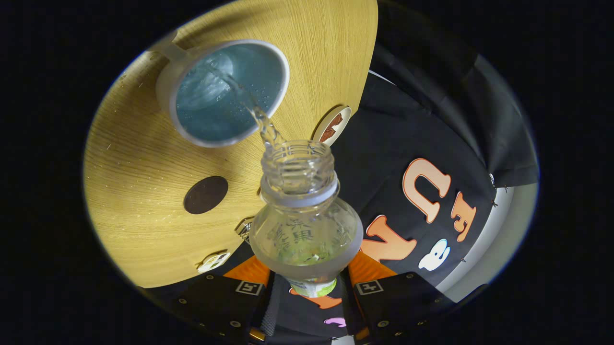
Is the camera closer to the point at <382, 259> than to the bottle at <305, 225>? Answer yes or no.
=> no
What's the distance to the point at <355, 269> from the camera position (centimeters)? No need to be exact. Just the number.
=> 9
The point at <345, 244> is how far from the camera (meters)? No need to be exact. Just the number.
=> 0.08
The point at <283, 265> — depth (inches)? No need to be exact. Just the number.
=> 3
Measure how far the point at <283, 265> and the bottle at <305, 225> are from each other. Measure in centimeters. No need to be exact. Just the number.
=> 3
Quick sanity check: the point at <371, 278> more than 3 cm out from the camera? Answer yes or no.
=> yes
